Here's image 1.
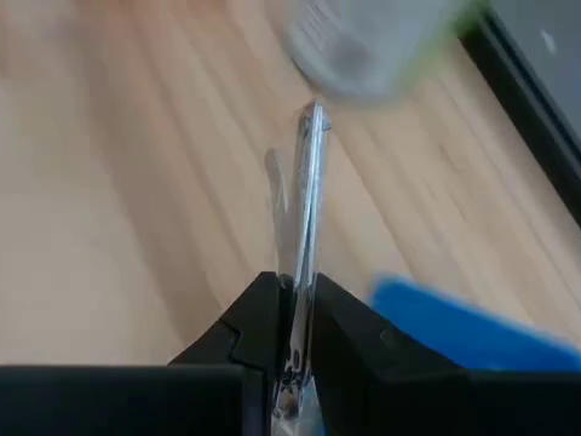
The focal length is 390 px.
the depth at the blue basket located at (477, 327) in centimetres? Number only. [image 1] 20.4
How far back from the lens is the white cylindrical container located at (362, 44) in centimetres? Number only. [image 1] 22.1
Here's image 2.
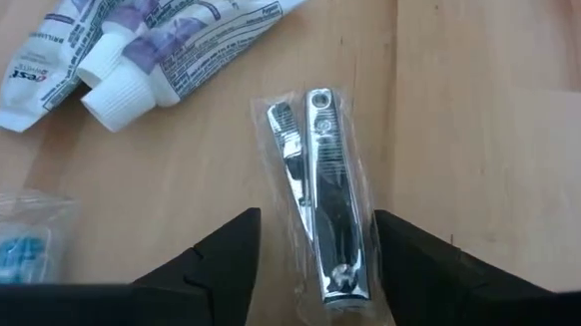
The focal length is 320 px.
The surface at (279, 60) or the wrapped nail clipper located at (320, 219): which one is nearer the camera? wrapped nail clipper located at (320, 219)
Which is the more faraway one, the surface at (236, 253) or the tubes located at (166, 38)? tubes located at (166, 38)
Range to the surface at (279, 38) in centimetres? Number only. 14.4
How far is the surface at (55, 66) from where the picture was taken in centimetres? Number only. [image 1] 23.6
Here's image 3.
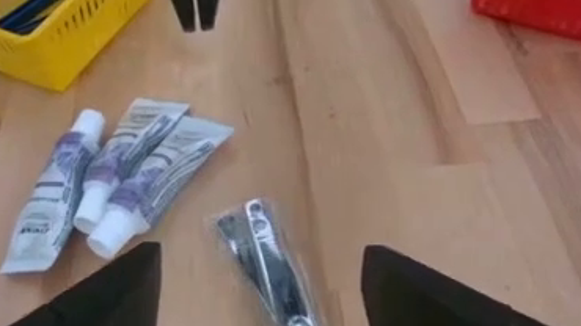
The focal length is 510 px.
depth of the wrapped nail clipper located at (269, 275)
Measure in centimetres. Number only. 23.5
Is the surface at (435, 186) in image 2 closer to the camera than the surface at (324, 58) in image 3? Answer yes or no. Yes
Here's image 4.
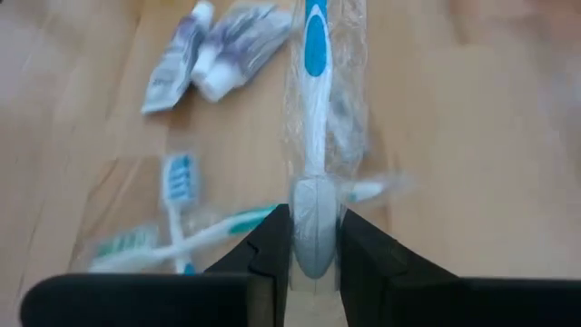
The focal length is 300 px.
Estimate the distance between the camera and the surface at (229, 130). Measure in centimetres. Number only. 19.9
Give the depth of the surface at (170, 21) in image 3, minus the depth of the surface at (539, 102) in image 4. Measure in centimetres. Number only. 16.8
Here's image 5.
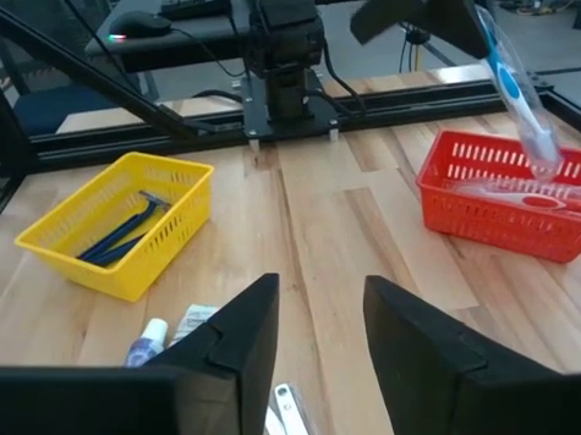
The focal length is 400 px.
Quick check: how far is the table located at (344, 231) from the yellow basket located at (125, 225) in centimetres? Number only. 22.3
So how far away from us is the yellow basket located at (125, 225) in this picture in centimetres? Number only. 40.7
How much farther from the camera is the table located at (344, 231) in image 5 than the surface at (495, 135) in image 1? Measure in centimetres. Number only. 9.8
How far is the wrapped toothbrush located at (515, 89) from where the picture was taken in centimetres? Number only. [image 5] 32.2
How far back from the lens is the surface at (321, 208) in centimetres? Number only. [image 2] 10.7
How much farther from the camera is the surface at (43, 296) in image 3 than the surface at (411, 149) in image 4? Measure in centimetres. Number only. 5.0
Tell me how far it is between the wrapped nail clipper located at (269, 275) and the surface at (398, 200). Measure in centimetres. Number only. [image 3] 8.0
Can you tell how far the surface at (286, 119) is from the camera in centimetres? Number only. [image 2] 12.7
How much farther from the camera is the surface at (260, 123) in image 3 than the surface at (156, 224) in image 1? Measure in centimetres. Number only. 7.4
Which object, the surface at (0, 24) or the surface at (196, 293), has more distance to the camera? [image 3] surface at (0, 24)
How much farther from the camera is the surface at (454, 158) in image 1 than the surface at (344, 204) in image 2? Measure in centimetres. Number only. 17.6
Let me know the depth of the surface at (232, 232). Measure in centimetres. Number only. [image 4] 15.7
